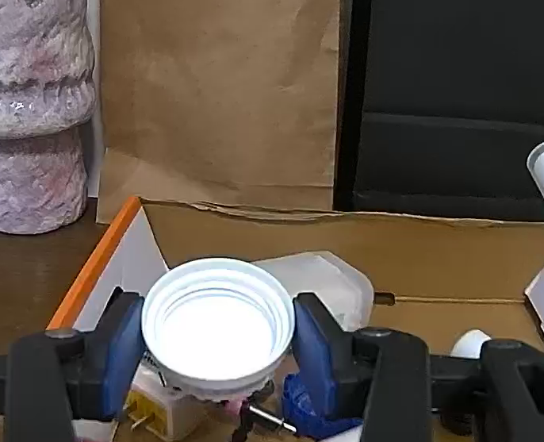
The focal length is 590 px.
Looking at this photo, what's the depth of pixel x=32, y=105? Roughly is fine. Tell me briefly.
Depth: 44 cm.
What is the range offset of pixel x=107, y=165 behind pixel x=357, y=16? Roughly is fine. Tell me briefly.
About 8 cm.
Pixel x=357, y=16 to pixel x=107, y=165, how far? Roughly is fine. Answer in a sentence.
My estimate is 26 cm.
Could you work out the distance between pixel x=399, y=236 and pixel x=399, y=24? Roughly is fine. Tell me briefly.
roughly 16 cm
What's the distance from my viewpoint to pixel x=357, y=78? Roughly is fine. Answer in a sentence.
The depth is 45 cm.
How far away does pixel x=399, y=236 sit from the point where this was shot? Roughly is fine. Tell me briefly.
Depth: 42 cm.
